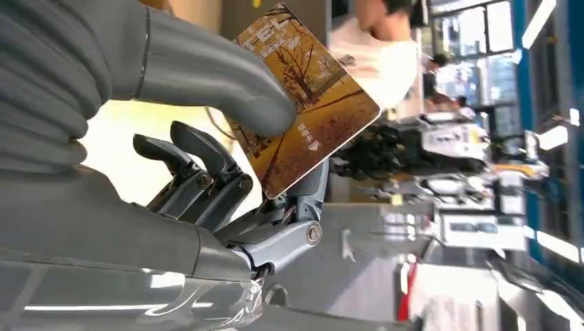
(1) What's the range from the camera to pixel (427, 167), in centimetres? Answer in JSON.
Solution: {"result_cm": 171.4}
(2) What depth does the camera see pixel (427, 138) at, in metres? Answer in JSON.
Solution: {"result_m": 1.730}
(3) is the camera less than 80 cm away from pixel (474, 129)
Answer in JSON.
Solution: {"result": false}
